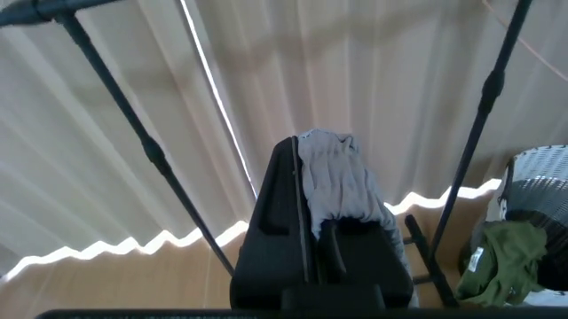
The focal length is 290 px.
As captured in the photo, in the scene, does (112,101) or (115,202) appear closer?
(112,101)

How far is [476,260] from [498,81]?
0.419 metres

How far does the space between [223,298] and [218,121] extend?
28.99 inches

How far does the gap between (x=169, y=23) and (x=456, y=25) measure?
730mm

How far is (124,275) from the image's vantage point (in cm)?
132.3

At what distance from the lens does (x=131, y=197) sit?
1.186 m

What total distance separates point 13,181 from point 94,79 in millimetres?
620

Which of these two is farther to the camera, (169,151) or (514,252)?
(169,151)

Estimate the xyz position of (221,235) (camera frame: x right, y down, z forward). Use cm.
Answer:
(-27.5, 35.8, 133.7)

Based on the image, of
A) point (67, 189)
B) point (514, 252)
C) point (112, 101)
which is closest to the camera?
point (514, 252)

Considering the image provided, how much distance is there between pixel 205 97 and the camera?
2.734 ft

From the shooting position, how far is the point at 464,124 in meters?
0.970

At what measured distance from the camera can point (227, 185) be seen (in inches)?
45.46

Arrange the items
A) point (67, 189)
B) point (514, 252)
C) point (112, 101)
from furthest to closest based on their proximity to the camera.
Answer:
point (67, 189), point (112, 101), point (514, 252)

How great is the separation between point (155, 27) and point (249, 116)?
352 millimetres

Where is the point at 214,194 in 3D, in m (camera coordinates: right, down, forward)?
(-0.269, 0.146, 1.169)

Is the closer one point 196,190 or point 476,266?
point 476,266

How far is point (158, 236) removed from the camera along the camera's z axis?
139.8 cm

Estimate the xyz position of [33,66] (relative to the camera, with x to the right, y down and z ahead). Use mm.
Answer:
(-663, -249, 763)

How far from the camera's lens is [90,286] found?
51.79 inches

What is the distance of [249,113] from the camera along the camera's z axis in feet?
2.981

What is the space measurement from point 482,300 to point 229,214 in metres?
0.940

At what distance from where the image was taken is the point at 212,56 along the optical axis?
2.447ft
